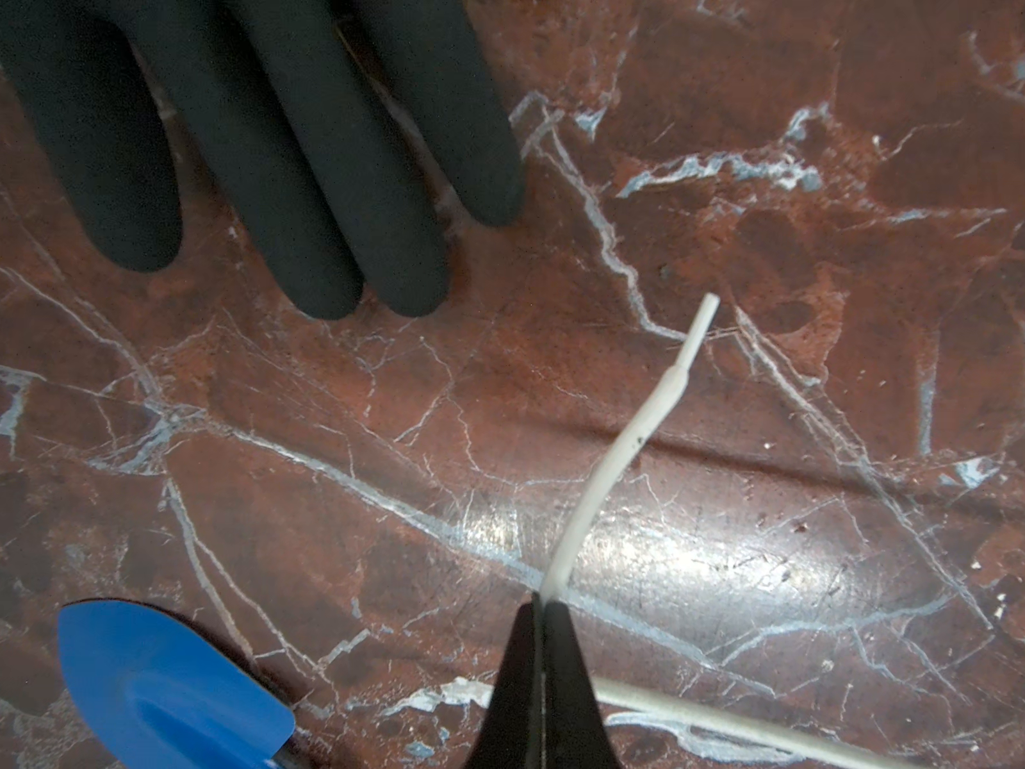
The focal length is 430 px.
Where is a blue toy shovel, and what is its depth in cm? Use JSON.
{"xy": [172, 706], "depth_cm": 16.3}
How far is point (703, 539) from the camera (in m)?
0.15
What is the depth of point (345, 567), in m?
0.15
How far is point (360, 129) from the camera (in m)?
0.10
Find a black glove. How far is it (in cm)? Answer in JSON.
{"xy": [262, 78], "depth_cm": 10.2}
